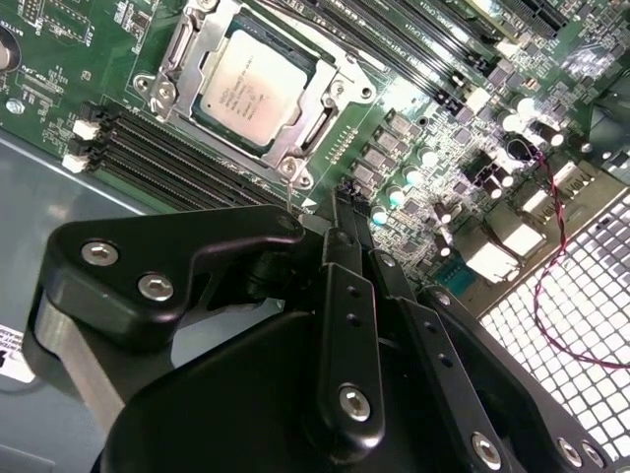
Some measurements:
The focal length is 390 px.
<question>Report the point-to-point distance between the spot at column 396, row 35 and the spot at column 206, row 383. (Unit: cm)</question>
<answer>approximately 16.7 centimeters</answer>
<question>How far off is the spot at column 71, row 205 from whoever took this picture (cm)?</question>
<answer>approximately 21.6 centimeters</answer>
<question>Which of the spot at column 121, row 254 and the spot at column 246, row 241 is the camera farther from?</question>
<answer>the spot at column 246, row 241</answer>
